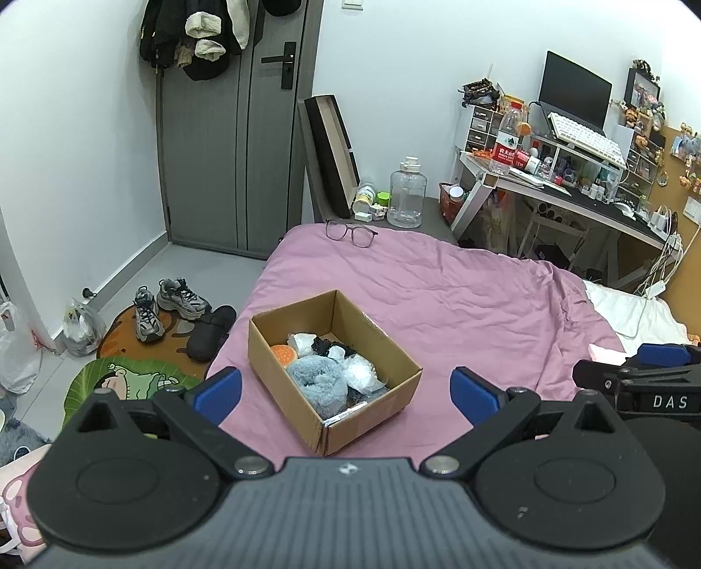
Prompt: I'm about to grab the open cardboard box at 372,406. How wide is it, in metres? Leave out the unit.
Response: 0.181

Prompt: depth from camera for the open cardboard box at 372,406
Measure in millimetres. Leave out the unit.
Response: 365

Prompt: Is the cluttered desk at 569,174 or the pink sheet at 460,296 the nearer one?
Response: pink sheet

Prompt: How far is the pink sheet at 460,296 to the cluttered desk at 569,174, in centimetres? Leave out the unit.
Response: 85.9

